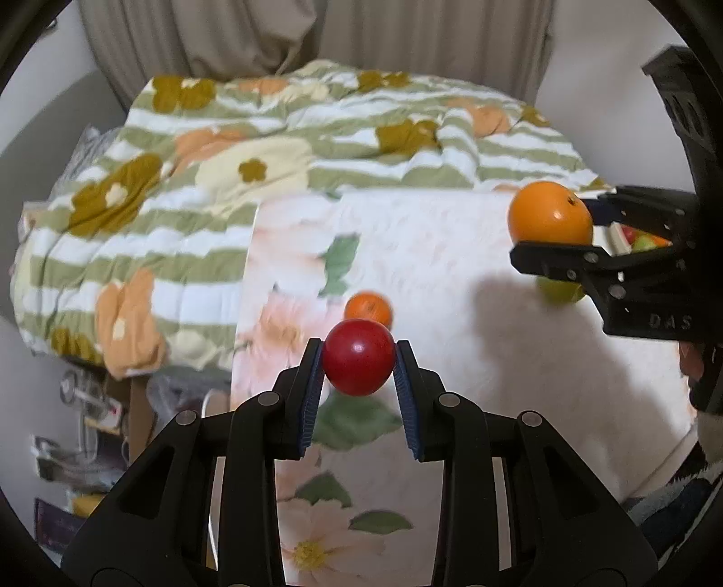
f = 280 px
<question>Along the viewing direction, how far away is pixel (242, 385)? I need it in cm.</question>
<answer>about 18.5 cm</answer>
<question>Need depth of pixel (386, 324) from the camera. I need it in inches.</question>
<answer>about 7.7 in</answer>
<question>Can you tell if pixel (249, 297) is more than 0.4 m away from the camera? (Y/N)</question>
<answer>N</answer>
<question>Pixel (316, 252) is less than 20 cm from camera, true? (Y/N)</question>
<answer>N</answer>
